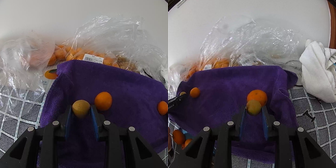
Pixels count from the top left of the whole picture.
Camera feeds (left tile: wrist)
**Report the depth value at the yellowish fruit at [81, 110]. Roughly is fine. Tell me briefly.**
Around 0.11 m.

